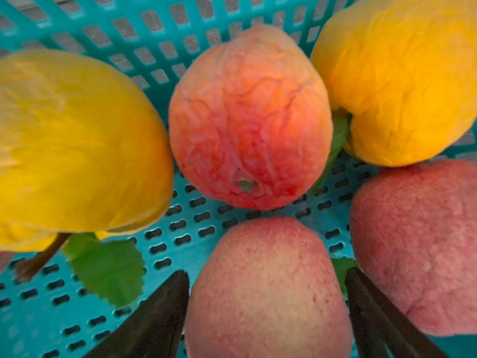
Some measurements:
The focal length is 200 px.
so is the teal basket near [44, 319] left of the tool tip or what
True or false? true
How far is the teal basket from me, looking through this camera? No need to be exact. Somewhere near 12cm.
